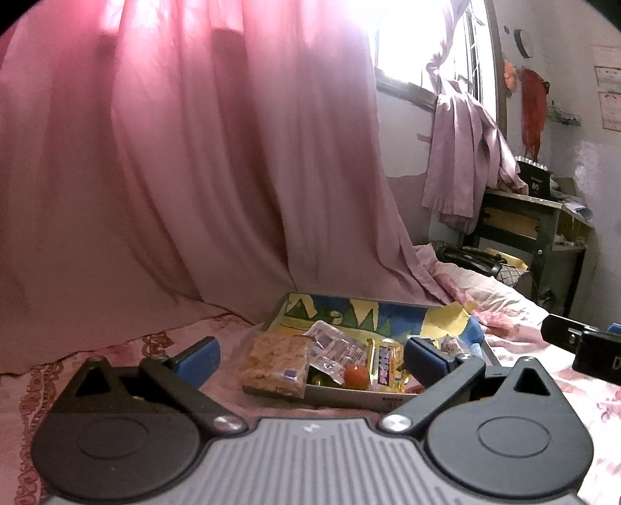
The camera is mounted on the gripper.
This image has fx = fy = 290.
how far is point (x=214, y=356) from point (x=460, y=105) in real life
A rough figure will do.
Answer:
1007 millimeters
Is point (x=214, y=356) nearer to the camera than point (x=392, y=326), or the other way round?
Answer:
point (x=214, y=356)
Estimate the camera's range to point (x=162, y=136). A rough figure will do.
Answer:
386 millimeters
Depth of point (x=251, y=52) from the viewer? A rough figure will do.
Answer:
424 millimeters
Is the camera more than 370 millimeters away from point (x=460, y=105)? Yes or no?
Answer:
yes
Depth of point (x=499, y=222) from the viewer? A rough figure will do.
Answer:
859 millimeters
